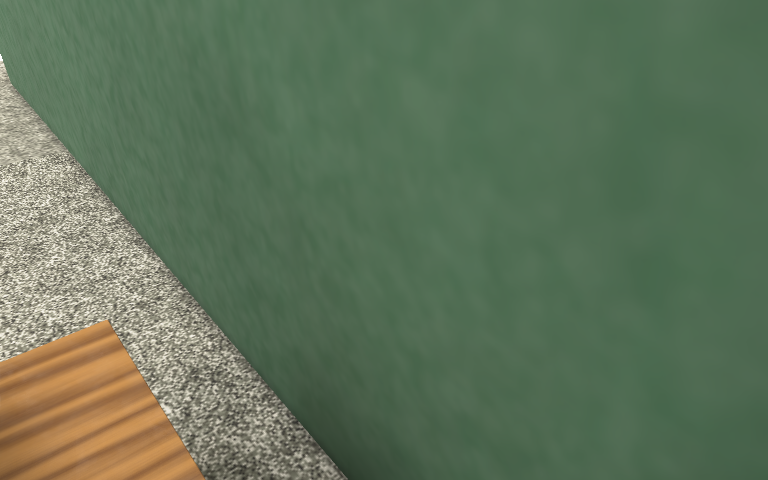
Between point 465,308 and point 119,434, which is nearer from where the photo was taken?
point 465,308

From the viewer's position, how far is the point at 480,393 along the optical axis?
0.676 meters

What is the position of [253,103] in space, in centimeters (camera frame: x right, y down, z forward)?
(-20.2, -21.1, 88.9)

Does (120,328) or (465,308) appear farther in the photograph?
(120,328)

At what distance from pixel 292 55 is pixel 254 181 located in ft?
0.987

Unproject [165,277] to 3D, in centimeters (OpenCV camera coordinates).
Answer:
(-65.6, 11.3, 172.7)

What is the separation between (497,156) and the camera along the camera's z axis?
1.720 ft

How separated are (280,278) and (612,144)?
0.736 meters

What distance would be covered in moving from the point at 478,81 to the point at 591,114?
116mm

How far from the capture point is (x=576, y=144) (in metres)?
0.453

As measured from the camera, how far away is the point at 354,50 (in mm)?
639

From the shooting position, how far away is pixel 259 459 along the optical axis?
1.185 m

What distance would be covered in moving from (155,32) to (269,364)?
0.730 meters

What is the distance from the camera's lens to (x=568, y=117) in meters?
0.450

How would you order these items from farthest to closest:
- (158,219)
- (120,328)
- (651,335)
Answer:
(158,219)
(120,328)
(651,335)

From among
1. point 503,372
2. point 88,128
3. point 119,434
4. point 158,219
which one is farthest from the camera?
point 88,128

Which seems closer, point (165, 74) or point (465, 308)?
point (465, 308)

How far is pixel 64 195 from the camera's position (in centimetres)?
217.9

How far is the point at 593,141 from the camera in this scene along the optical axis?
44.0 centimetres

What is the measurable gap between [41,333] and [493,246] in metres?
1.409

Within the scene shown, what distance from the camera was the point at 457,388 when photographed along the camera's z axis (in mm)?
712

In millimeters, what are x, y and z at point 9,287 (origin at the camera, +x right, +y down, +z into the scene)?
(-1101, 140, 1691)

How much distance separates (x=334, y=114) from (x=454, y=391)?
377mm
